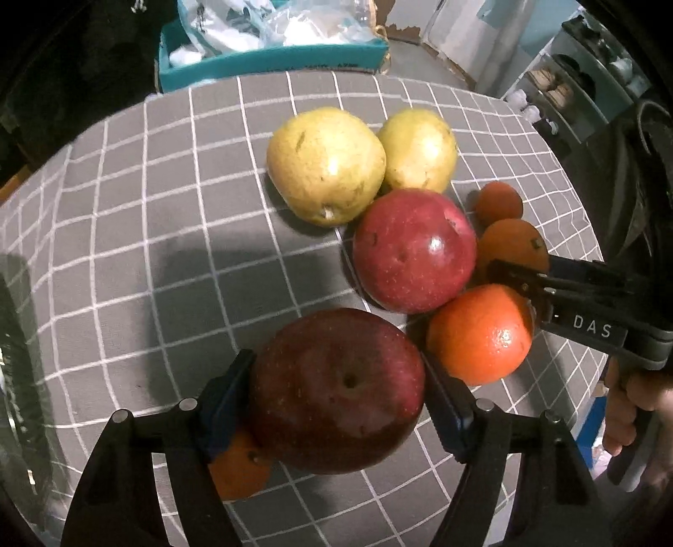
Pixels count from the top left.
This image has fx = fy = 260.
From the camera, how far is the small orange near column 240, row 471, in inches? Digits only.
3.1

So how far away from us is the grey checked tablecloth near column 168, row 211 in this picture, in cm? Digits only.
13.6

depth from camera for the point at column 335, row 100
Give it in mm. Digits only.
178

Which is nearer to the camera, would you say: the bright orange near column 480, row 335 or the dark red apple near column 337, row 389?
dark red apple

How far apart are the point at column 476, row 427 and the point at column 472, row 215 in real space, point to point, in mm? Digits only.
190

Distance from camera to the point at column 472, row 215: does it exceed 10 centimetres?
yes

